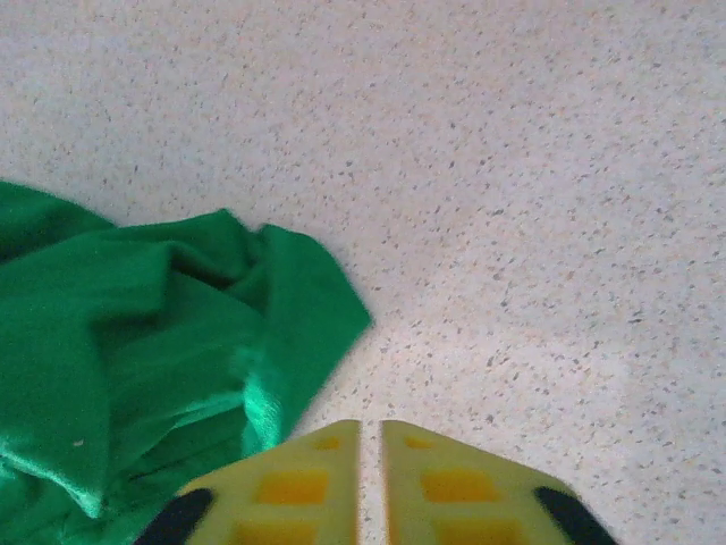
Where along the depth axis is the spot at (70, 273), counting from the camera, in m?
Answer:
0.238 m.
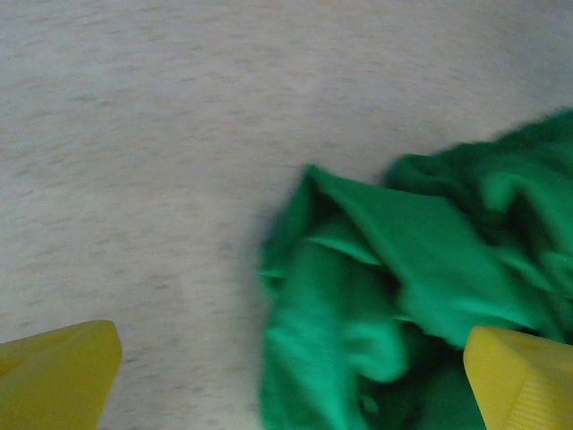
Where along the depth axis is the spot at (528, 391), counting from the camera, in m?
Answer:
0.070 m.
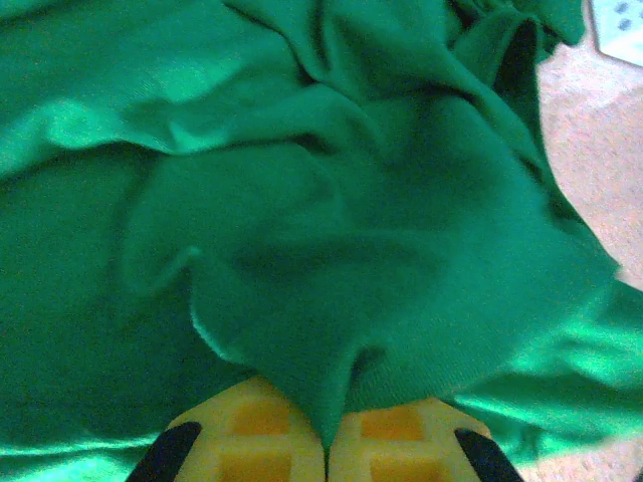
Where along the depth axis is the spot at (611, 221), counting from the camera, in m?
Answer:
0.335 m.
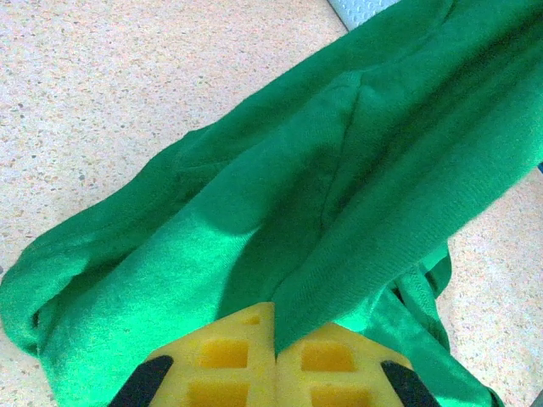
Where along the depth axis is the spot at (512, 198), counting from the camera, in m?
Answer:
0.472 m.
